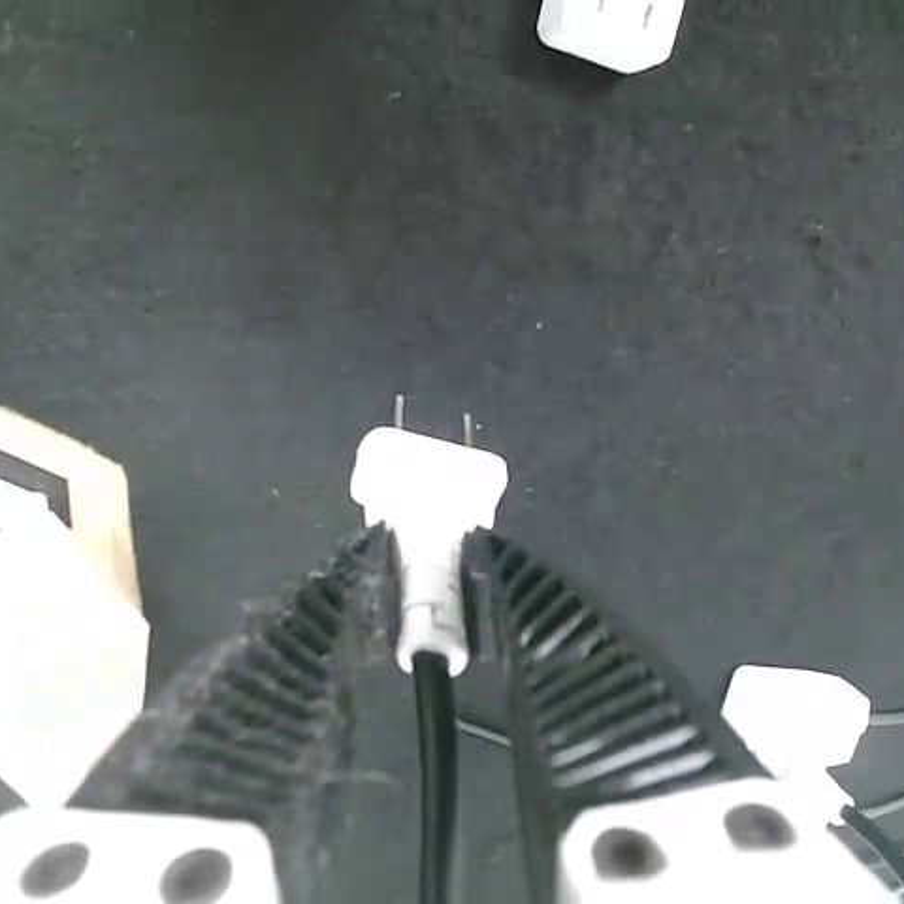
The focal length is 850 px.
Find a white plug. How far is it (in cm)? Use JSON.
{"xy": [626, 36], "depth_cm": 21.3}
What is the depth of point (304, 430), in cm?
22.5
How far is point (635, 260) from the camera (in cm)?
24.3
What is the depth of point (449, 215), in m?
0.222
